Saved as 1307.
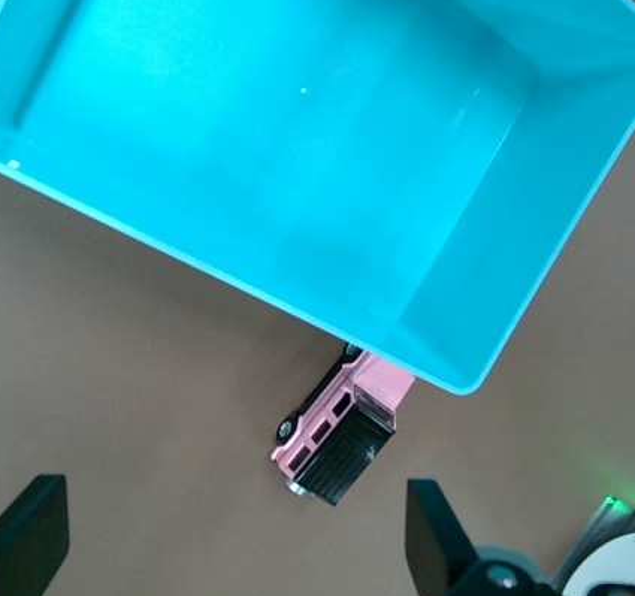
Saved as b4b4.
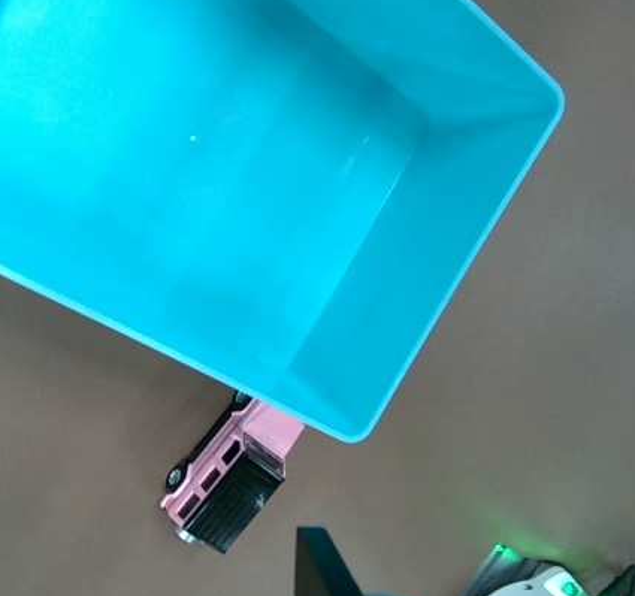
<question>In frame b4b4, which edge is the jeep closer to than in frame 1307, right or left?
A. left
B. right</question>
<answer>A</answer>
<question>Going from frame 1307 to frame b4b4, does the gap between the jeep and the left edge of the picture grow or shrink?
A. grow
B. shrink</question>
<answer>B</answer>
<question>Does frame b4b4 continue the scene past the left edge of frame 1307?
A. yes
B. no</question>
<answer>B</answer>
